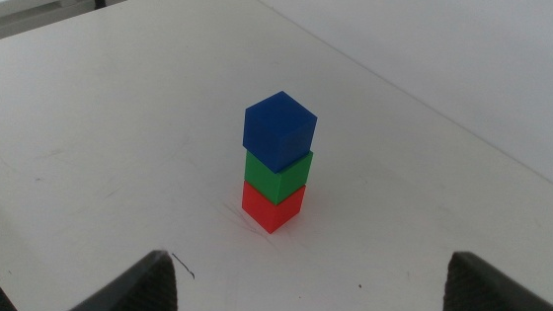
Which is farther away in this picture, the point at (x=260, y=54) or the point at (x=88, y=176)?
the point at (x=260, y=54)
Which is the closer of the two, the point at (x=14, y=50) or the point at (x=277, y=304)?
the point at (x=277, y=304)
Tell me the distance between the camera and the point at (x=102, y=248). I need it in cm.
~46.9 cm
